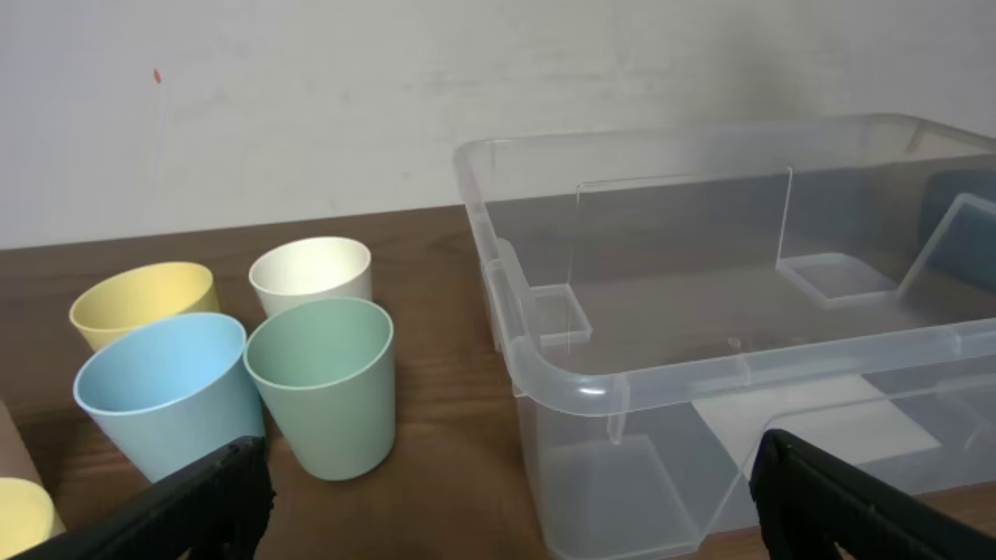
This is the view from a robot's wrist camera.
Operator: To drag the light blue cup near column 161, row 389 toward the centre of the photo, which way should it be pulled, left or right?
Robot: Right
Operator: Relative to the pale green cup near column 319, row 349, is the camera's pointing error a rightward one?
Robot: Yes
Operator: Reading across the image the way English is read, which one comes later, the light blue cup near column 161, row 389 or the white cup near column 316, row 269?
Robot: The white cup
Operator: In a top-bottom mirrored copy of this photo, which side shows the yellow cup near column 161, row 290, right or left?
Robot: Left
